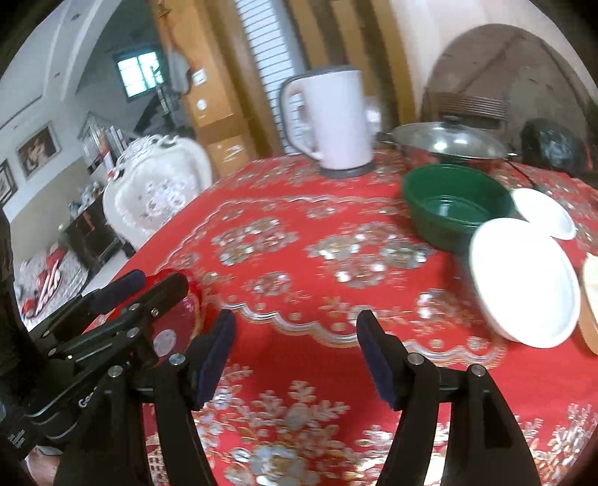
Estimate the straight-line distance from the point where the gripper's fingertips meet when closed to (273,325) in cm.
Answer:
12.8

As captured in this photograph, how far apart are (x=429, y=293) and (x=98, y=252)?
3543 millimetres

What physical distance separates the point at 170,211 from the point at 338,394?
91.4 centimetres

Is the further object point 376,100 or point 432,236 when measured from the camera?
point 376,100

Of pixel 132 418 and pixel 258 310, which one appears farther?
pixel 258 310

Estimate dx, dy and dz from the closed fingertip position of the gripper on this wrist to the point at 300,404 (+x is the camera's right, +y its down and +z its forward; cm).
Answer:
(0.3, 9.6, 4.3)

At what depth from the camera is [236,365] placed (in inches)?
8.56

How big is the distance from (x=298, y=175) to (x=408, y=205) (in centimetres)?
34.5

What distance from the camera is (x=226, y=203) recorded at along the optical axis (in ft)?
1.77

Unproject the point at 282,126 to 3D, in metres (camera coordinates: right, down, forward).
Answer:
(-0.028, -0.262, 0.422)

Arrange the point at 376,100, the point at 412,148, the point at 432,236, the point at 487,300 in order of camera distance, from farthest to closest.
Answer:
the point at 376,100 > the point at 412,148 > the point at 432,236 > the point at 487,300

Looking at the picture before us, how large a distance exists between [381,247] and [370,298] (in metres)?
0.08

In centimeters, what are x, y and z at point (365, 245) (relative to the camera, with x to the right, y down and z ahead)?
(9.3, -1.1, 30.2)

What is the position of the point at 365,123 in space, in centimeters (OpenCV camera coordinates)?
(14.5, -27.6, 41.6)

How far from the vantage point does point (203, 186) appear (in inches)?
34.52

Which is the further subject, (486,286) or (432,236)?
(432,236)

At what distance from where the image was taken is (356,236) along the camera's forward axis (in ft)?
1.05

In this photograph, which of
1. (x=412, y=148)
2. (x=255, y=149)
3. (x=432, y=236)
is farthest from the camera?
(x=255, y=149)

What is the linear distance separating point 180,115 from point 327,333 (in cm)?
379.8

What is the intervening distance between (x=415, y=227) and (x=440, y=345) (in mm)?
183

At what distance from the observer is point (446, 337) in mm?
178

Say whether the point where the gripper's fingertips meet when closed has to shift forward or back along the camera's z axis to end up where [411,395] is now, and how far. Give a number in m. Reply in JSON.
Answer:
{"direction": "back", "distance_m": 0.073}

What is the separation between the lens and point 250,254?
0.36 meters

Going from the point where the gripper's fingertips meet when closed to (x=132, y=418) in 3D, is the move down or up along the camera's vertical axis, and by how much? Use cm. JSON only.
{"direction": "down", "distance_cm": 1.8}

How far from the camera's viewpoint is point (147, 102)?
2943 millimetres

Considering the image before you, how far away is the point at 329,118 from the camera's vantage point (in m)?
0.40

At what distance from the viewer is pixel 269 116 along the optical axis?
1022 millimetres
